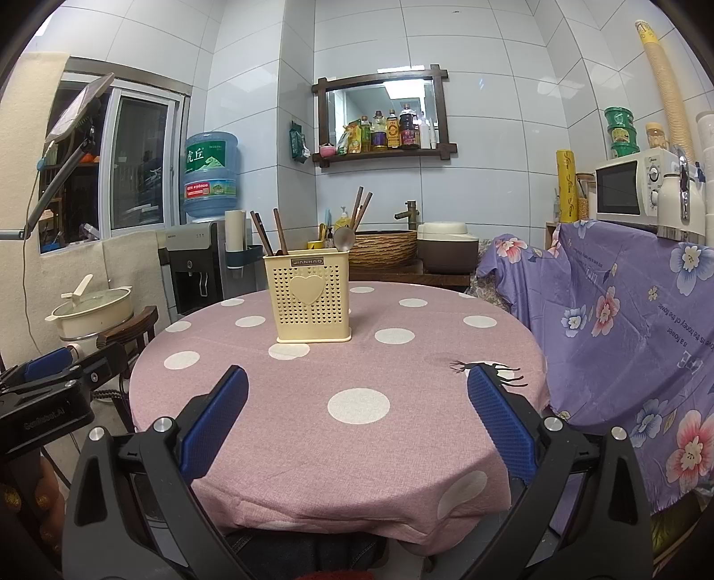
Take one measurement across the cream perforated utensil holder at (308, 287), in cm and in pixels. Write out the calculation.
Physical span ≈ 13.2 cm
Edges: (270, 297), (348, 294)
Span in pixels = √((348 − 270)² + (297 − 294)²) = 78 px
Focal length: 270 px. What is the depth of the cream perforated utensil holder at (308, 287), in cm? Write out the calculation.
Depth = focal length × physical span ÷ span in pixels = 270 × 13.2 ÷ 78 = 45.7 cm
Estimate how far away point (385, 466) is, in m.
0.204
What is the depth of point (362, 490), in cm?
17.8
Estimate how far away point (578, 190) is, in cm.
92.0
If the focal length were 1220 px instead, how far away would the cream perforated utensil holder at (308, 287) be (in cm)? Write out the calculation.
Depth = focal length × physical span ÷ span in pixels = 1220 × 13.2 ÷ 78 = 206.5 cm
